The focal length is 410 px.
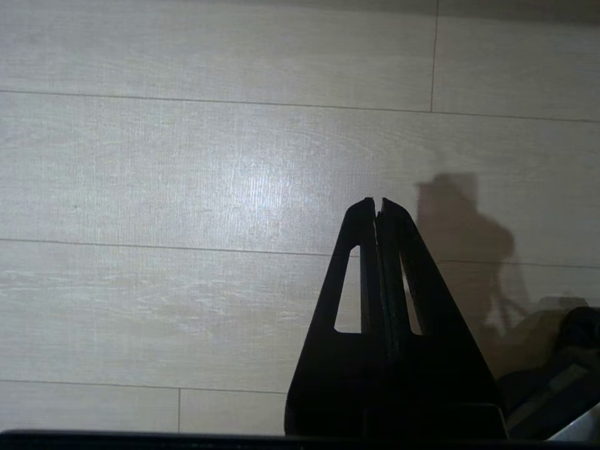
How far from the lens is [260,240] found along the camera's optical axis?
557 mm

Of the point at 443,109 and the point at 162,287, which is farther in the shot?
the point at 162,287

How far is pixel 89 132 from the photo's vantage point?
22.36 inches

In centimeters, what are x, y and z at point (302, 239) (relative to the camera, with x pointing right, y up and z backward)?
(0.4, -1.9, -55.2)

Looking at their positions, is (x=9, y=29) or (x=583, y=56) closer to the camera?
(x=583, y=56)

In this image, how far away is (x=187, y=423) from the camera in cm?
58.5

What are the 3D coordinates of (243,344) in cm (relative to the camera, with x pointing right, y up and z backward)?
(-7.7, -16.5, -56.9)

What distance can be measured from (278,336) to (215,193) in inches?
8.38

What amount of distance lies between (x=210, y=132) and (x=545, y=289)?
0.502 m

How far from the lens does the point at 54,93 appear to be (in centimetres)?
56.8

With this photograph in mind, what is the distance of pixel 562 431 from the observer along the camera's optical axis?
11.74 inches

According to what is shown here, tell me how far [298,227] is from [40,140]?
0.362 meters

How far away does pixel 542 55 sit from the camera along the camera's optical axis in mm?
503

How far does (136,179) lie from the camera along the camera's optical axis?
56.7 centimetres

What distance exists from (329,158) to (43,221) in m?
0.396

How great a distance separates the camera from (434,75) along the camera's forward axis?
52.0 centimetres

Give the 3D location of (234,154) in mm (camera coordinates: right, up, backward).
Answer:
(-85, 95, -552)

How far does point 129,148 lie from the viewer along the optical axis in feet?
1.852

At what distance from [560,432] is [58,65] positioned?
695mm

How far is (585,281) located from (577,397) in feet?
0.900
